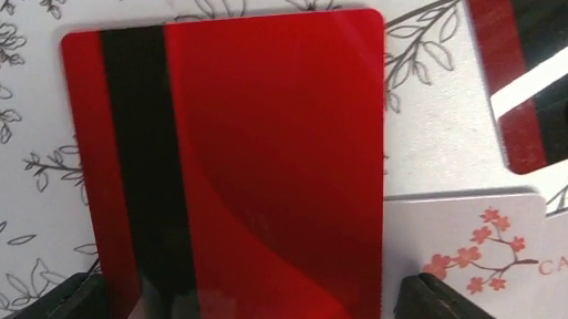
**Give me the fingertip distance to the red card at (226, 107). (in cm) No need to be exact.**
4 cm.

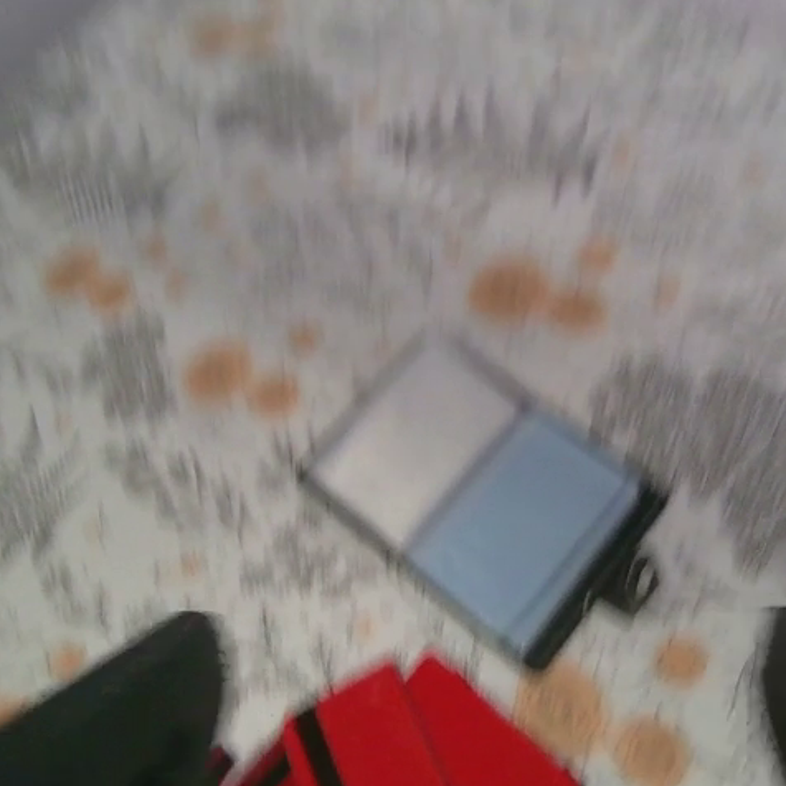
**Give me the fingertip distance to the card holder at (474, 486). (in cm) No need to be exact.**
27 cm.

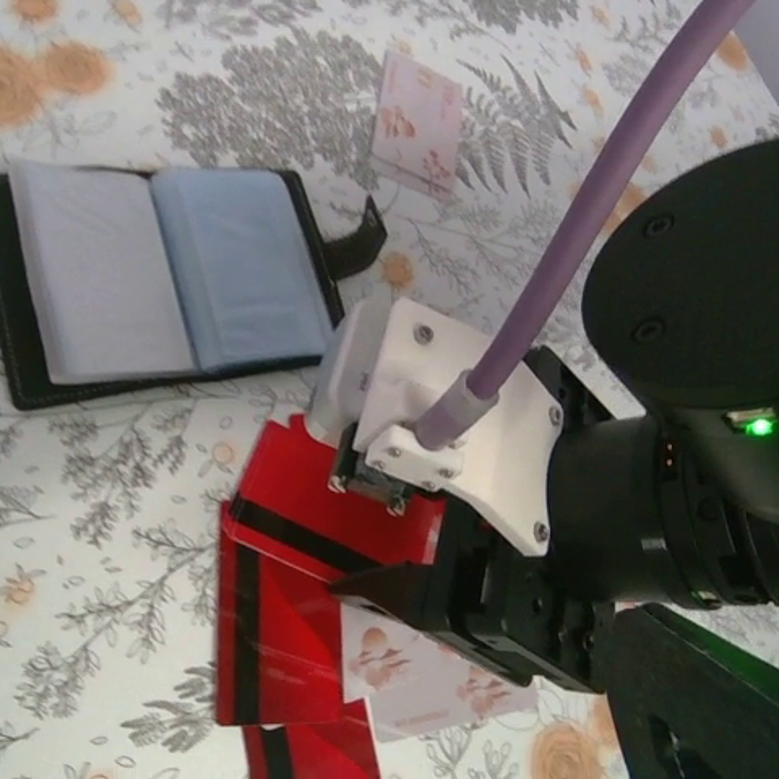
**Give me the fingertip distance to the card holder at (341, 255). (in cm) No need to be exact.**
28 cm.

